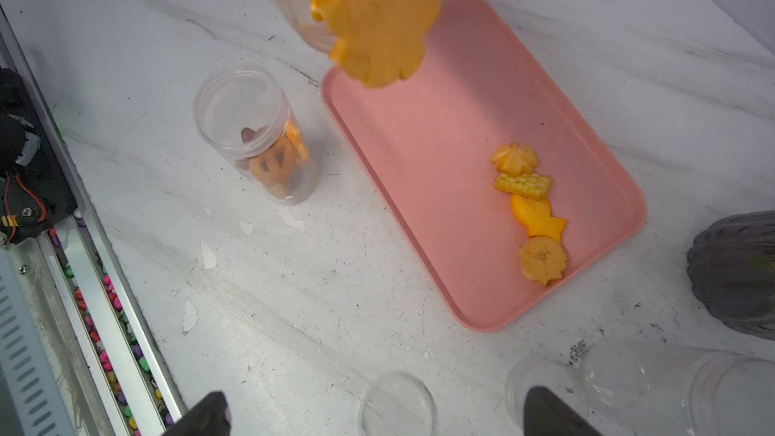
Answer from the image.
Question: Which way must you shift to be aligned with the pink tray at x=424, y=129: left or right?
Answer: right

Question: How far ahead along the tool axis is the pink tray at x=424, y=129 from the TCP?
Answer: 28.6 cm

